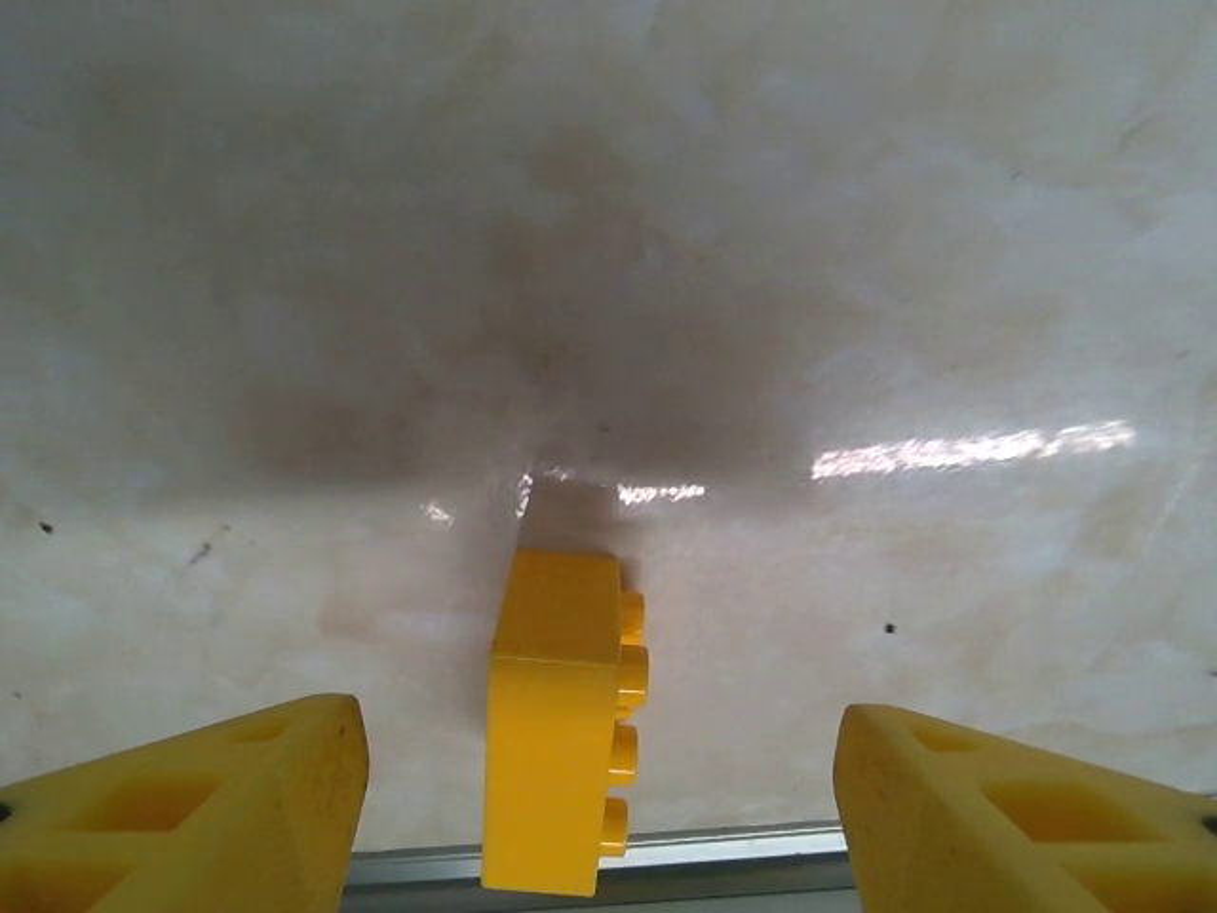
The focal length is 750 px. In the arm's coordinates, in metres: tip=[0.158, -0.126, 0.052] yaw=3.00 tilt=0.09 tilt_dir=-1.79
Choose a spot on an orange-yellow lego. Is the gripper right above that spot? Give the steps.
Orange-yellow lego: at (558, 714)
Going straight down, the gripper lands at: (601, 655)
Offset right in the picture ≈ -0.006 m
Offset up in the picture ≈ -0.009 m
Picture right, in the arm's axes = (cos(yaw), sin(yaw)) = (cos(3.00), sin(3.00)) = (-0.990, 0.141)
Picture up, in the arm's axes = (-sin(yaw), cos(yaw)) = (-0.141, -0.990)
Move = offset right * picture right + offset up * picture up = -0.006 * (-0.990, 0.141) + (-0.009) * (-0.141, -0.990) = (0.007, 0.008) m
Target = tip + move = (0.158, -0.126) + (0.007, 0.008) = (0.165, -0.118) m
Distance to move = sqrt(0.007^2 + 0.008^2) = 0.011 m
Lined up (within 0.02 m)? 0.011 < 0.02, so yes
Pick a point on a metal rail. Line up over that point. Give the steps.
Metal rail: at (708, 851)
Going straight down, the gripper lands at: (601, 655)
Offset right in the picture ≈ 0.024 m
Offset up in the picture ≈ -0.070 m
Picture right, in the arm's axes = (cos(yaw), sin(yaw)) = (cos(3.00), sin(3.00)) = (-0.990, 0.141)
Picture up, in the arm's axes = (-sin(yaw), cos(yaw)) = (-0.141, -0.990)
Move = offset right * picture right + offset up * picture up = 0.024 * (-0.990, 0.141) + (-0.070) * (-0.141, -0.990) = (-0.014, 0.073) m
Target = tip + move = (0.158, -0.126) + (-0.014, 0.073) = (0.144, -0.053) m
Distance to move = sqrt((-0.014)^2 + 0.073^2) = 0.074 m
Lined up before moving (within 0.02 m)? 0.074 >= 0.02, so no
